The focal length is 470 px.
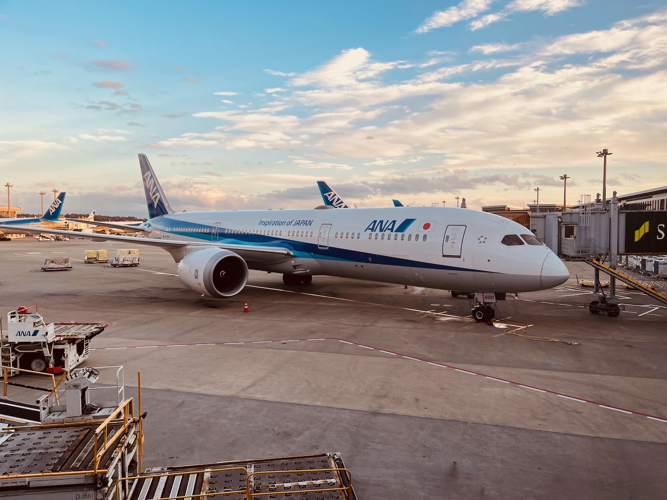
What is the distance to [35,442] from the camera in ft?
17.0

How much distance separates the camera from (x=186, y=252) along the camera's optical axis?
21547 millimetres

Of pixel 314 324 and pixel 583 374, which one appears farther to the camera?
pixel 314 324

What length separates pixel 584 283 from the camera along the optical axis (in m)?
26.0

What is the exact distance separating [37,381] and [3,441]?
6.00 m

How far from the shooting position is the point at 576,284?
2672cm

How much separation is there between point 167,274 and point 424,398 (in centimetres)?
2633

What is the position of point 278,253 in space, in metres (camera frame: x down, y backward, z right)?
(0.14, -21.11, -2.46)

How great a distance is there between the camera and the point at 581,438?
7.48m

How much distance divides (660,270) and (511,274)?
54.3 ft

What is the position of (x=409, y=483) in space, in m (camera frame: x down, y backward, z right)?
(3.09, -6.23, 1.00)

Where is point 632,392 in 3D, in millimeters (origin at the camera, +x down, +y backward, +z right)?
(2883, -9523, 6041)

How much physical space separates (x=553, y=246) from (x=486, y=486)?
1434 cm

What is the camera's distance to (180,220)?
28.9 meters

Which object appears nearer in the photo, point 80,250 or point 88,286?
point 88,286

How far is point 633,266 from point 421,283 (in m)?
15.9

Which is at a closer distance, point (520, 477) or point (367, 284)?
point (520, 477)

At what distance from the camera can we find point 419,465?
670 cm

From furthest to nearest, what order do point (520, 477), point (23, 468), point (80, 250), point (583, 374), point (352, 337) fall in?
point (80, 250), point (352, 337), point (583, 374), point (520, 477), point (23, 468)

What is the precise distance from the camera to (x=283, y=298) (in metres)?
21.5

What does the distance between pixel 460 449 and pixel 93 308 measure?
54.5 ft

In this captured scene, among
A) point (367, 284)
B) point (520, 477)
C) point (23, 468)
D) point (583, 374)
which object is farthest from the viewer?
point (367, 284)

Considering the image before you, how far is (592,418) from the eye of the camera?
27.0ft
